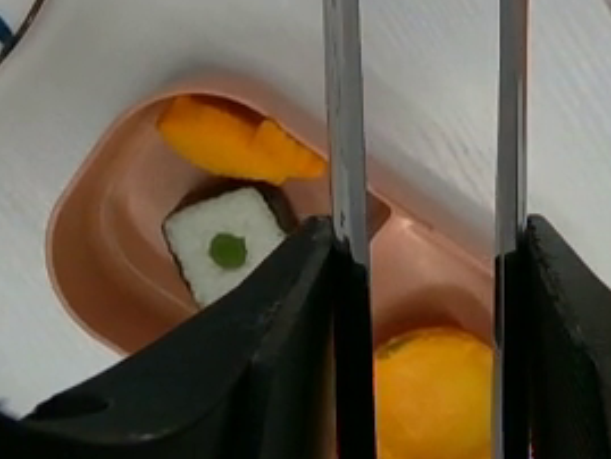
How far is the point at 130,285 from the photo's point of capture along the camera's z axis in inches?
13.90

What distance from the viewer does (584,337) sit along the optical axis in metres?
0.094

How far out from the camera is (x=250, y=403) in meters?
0.085

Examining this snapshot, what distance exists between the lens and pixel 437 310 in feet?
1.138

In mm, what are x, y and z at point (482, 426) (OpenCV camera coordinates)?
(66, 72, 333)

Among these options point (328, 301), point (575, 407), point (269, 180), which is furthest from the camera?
point (269, 180)

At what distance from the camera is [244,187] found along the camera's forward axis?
326 millimetres

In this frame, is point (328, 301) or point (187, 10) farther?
point (187, 10)

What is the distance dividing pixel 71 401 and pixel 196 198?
10.32 inches

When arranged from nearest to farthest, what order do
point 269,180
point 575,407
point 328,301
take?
point 575,407 < point 328,301 < point 269,180

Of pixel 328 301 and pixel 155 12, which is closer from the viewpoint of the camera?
pixel 328 301

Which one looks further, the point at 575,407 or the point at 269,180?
the point at 269,180

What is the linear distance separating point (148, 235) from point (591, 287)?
260mm

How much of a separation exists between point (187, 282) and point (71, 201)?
0.165 ft

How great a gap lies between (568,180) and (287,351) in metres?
0.258

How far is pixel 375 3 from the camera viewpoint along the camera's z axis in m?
0.318

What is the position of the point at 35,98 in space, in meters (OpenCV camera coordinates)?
(-0.100, -0.049, 0.341)

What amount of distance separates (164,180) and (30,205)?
54 millimetres

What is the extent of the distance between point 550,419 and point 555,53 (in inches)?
8.96

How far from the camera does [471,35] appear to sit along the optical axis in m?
0.318

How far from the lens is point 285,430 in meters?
0.101

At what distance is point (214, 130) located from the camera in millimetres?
304

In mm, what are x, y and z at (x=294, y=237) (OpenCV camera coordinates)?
(-1, 1, 138)
